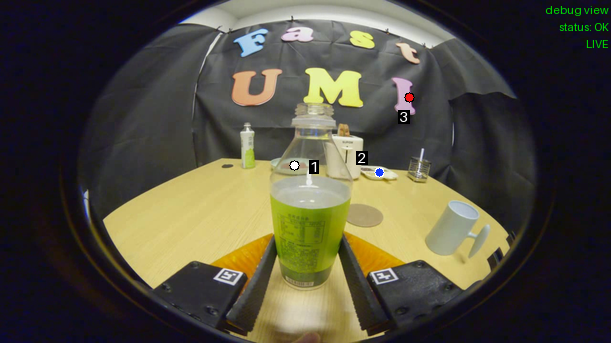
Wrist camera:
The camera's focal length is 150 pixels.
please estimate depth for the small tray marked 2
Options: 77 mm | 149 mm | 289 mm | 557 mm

557 mm

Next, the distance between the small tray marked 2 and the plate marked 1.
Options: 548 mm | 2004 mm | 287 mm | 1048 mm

548 mm

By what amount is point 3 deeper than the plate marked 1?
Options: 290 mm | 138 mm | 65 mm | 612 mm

612 mm

